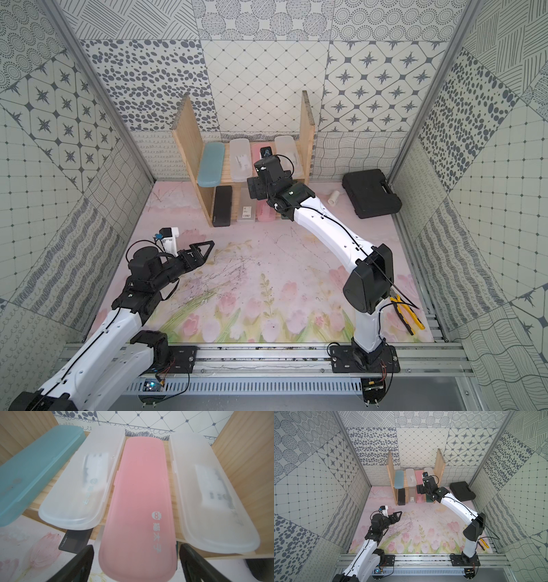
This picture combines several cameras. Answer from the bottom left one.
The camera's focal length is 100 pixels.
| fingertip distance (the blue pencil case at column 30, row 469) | 18.8 cm. |
